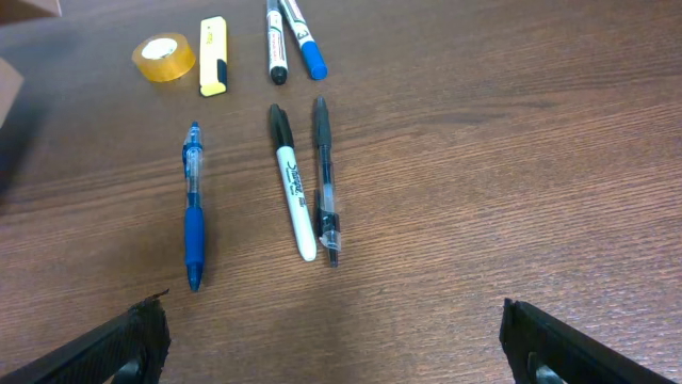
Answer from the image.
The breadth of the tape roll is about 5.3 cm.
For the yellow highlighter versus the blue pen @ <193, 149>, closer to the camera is the blue pen.
